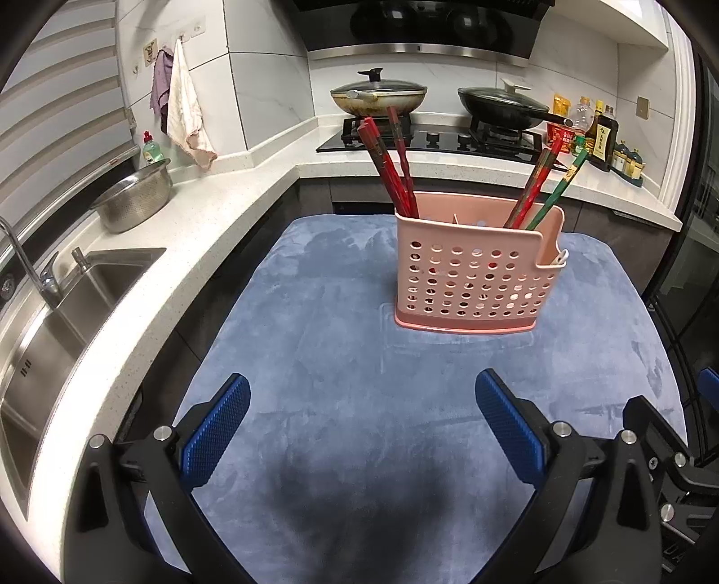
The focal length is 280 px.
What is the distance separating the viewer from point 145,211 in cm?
52.9

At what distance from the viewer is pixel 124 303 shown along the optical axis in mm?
305

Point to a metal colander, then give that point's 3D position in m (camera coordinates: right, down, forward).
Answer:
(134, 197), at (-0.559, -0.232, 0.485)

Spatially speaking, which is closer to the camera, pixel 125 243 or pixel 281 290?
pixel 281 290

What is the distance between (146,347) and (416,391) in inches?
13.00

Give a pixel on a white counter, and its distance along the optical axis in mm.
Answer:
[134, 306], 300 mm

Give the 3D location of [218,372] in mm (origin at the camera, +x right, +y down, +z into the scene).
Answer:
(-175, 99, 298)

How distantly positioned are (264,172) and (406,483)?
70.3 cm

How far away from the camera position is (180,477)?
50 mm

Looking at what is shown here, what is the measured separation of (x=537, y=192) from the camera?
22.3 centimetres

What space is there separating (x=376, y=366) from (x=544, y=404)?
0.195m

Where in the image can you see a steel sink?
[54,324]

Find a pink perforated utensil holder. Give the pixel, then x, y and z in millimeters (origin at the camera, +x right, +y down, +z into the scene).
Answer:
(476,274), at (112, -17, 251)

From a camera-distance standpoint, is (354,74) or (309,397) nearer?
(309,397)

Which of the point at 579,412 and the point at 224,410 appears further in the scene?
the point at 579,412

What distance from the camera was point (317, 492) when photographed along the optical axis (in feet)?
0.654

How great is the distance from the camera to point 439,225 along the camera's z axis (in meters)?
0.222

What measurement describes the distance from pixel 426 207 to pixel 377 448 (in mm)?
243

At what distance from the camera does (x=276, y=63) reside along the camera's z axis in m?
0.662

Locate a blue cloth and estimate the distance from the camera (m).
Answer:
(341, 404), 0.264 m

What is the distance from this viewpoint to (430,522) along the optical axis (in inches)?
6.68

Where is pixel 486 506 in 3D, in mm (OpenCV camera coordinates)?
(113, 192, 171)
